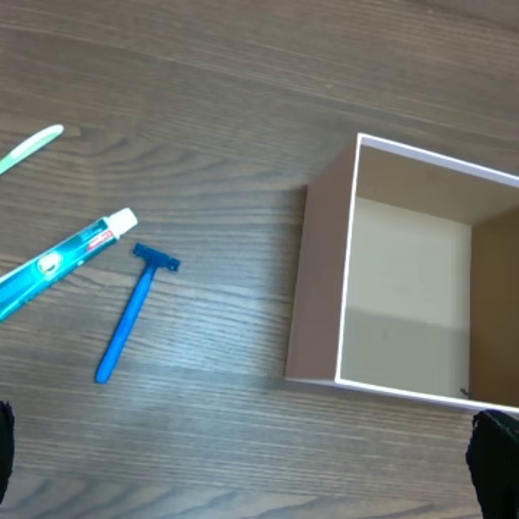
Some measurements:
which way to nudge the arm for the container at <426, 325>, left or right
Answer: Right!
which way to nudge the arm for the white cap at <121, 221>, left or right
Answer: Left!
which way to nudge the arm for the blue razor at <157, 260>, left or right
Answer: Left!
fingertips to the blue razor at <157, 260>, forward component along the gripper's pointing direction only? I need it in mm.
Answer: About 278 millimetres along the axis.
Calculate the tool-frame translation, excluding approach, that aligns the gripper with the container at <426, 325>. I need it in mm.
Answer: Go 174 millimetres right and 179 millimetres down.
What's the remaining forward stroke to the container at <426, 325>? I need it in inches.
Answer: Approx. 11.9 inches.
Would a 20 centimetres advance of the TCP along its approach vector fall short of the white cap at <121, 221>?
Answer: yes
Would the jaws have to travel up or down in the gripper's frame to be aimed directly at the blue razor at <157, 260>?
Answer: Move down.
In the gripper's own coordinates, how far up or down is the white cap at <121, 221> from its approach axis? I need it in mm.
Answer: Move the gripper 66 millimetres down.
